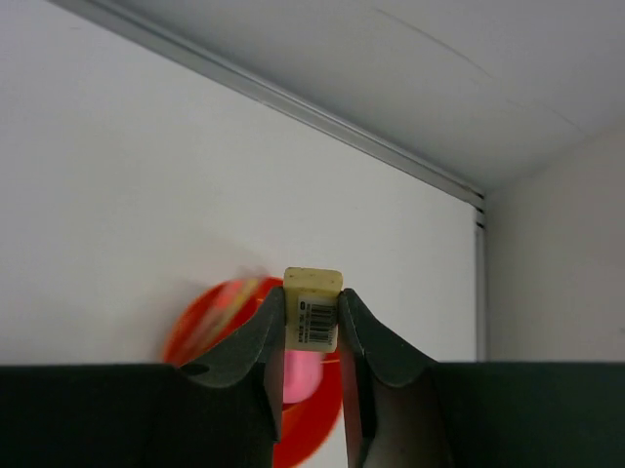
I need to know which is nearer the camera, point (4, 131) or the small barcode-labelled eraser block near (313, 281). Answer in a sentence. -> Comparing point (4, 131) with the small barcode-labelled eraser block near (313, 281), the nearer to the camera is the small barcode-labelled eraser block near (313, 281).
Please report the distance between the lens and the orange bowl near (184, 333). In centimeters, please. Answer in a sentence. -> Seen from the camera, the orange bowl near (184, 333) lies at a depth of 29.4cm.
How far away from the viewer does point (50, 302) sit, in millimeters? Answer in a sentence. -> Point (50, 302) appears at a camera distance of 326mm.
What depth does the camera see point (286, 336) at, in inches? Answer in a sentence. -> Measured from the camera, point (286, 336) is 5.7in away.
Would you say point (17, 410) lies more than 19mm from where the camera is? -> Yes
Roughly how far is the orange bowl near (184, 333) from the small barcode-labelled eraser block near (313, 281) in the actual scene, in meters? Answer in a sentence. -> The direct distance between the orange bowl near (184, 333) and the small barcode-labelled eraser block near (313, 281) works out to 0.197m.
